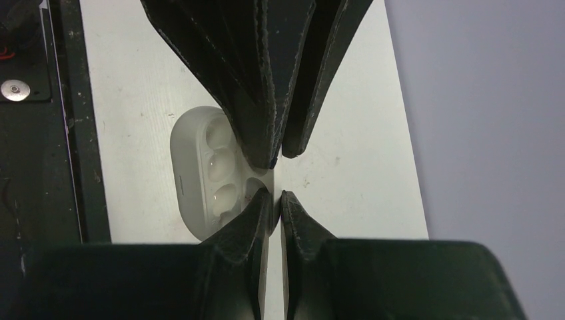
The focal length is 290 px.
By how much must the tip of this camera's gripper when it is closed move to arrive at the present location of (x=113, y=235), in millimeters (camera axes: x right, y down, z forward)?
(-240, 93, 269)

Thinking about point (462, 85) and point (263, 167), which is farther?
point (462, 85)

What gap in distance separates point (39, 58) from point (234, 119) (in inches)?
17.57

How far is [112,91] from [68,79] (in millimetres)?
57

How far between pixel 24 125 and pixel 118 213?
167 millimetres

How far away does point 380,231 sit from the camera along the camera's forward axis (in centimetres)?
67.0

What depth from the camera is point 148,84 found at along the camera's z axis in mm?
467

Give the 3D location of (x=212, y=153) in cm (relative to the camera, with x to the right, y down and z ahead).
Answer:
(-2.9, -0.3, 12.3)

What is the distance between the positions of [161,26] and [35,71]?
1.397 feet

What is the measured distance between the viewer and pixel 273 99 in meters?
0.091

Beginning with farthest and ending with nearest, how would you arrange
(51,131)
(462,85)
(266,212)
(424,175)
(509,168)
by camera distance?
1. (424,175)
2. (462,85)
3. (509,168)
4. (51,131)
5. (266,212)

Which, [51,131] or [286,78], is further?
[51,131]

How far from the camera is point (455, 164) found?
26.67 inches

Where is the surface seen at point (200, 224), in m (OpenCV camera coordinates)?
(-0.036, 0.029, 0.131)

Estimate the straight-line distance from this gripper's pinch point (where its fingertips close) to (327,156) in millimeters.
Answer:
485

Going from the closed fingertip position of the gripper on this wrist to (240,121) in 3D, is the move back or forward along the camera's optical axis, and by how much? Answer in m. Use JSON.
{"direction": "back", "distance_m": 0.040}

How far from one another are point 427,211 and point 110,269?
84.0 centimetres

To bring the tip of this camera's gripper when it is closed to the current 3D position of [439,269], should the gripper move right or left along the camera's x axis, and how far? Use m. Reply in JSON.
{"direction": "right", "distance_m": 0.021}

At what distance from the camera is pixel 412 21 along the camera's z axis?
730 millimetres

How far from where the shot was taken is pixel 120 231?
42.2cm

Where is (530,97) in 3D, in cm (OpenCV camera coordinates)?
(47.2, -11.7, 54.0)

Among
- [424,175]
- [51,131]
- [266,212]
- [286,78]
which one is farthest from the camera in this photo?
[424,175]

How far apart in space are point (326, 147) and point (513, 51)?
403 millimetres

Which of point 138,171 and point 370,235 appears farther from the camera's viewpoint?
point 370,235

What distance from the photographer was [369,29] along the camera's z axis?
74.0 centimetres

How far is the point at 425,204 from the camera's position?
75.9 cm

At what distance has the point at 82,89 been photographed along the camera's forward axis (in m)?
0.424
